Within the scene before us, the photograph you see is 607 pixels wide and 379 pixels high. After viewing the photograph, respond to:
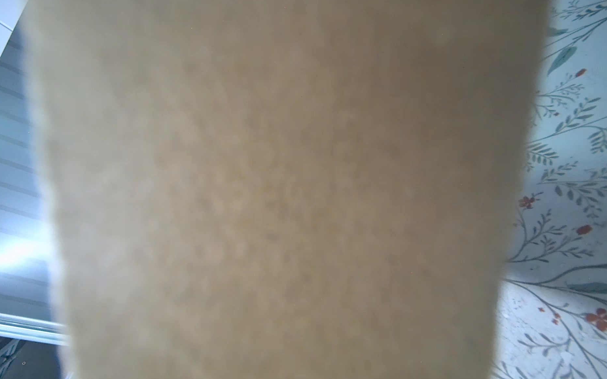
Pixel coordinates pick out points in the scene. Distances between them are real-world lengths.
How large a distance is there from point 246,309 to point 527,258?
307mm

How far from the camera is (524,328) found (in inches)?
8.72

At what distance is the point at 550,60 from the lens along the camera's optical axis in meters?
0.28

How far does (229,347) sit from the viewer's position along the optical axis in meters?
0.07

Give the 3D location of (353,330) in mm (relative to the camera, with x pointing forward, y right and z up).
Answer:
(52, 11, -30)

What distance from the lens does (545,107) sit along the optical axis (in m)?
0.27

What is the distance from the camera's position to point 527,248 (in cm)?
23.9

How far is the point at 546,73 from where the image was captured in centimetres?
27.8

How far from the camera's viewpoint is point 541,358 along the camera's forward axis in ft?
0.68

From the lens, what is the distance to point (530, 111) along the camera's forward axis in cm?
27.9

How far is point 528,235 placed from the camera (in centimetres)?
24.1

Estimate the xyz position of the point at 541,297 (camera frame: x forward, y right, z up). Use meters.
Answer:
(0.219, 0.221, -0.094)

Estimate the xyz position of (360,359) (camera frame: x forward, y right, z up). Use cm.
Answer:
(5.3, 1.3, -3.8)
